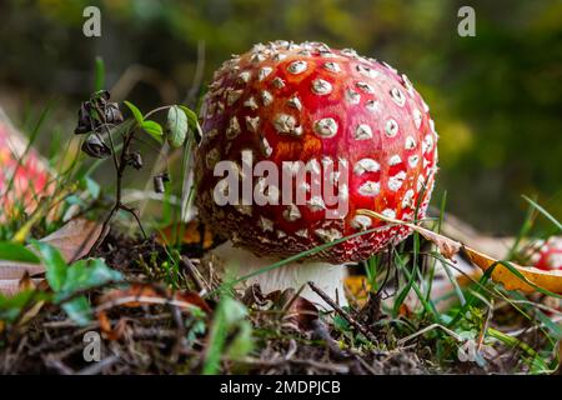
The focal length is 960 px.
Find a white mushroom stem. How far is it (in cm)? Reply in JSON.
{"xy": [285, 274], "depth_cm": 33.5}
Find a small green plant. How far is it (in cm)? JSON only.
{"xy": [125, 138], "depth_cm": 28.3}
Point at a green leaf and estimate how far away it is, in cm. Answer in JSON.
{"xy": [221, 331], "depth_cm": 23.9}
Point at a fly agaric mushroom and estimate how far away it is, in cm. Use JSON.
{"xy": [326, 141], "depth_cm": 30.2}
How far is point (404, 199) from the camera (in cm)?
31.5
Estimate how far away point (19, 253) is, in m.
0.244
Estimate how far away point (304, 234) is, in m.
0.309
